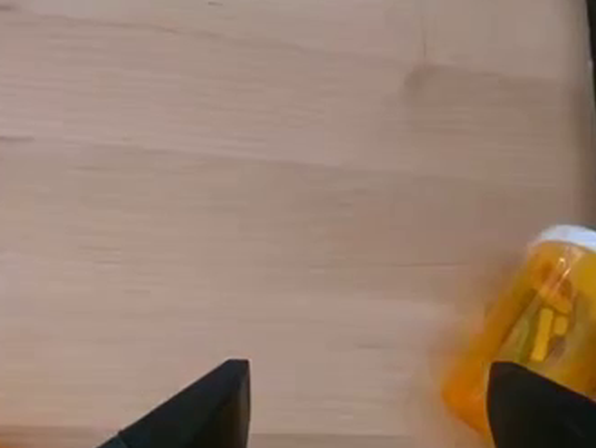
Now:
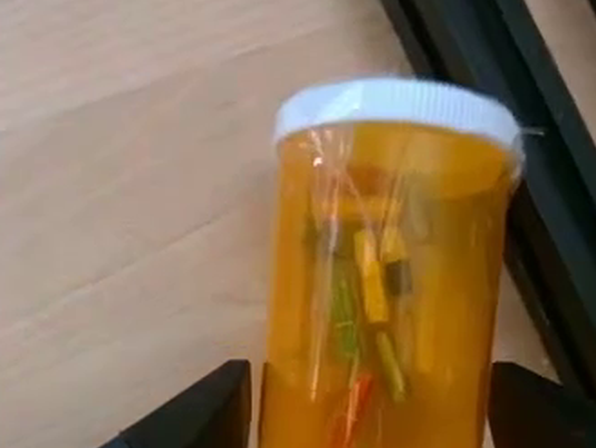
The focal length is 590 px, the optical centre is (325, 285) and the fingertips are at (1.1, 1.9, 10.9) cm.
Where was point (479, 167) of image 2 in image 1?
out of view
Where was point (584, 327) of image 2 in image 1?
out of view
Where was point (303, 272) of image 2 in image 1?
[512, 317]
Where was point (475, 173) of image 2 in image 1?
out of view
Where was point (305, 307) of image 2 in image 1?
[505, 334]
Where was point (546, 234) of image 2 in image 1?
out of view
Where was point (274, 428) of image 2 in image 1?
[464, 382]
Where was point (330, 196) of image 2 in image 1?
[552, 285]
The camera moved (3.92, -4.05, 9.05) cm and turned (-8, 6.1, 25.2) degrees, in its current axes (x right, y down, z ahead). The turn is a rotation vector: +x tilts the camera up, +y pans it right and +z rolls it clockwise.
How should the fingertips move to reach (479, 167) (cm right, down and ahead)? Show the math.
Same point in image 1: out of view, so can't triangulate
Depth by eye ≈ 9.1 cm
Right of the camera = (x − centre x) × depth / focal length = (479 − 325) × 9.1 / 590 = 2.4 cm
Down from the camera = (y − centre y) × depth / focal length = (167 − 285) × 9.1 / 590 = -1.8 cm
From the fingertips = (right, down, depth) − fingertips = (2.4, -1.8, 9.1) − (1.1, 1.9, 10.9) = (1.3, -3.7, -1.8) cm
If I closed now, would that point be between the fingertips? no
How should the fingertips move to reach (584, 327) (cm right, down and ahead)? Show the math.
Same point in image 1: out of view, so can't triangulate
Depth by eye ≈ 12.4 cm
Right of the camera = (x − centre x) × depth / focal length = (584 − 325) × 12.4 / 590 = 5.4 cm
Down from the camera = (y − centre y) × depth / focal length = (327 − 285) × 12.4 / 590 = 0.9 cm
From the fingertips = (right, down, depth) − fingertips = (5.4, 0.9, 12.4) − (1.1, 1.9, 10.9) = (4.3, -1.0, 1.5) cm
If I closed now, would that point be between the fingertips? no
